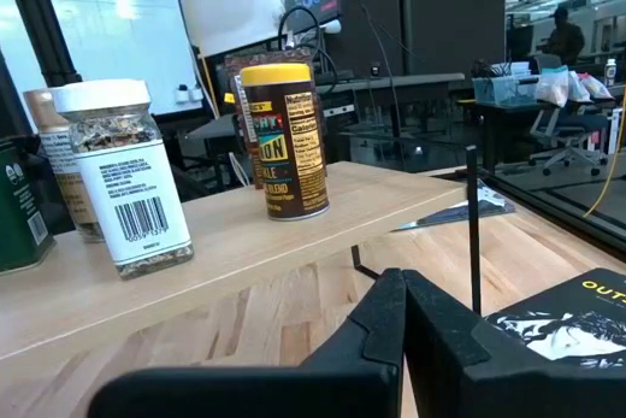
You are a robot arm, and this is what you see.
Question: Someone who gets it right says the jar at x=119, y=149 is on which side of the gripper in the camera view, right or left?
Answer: Left.

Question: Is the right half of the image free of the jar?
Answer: Yes.

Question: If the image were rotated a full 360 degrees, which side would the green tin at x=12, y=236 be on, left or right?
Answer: Left.

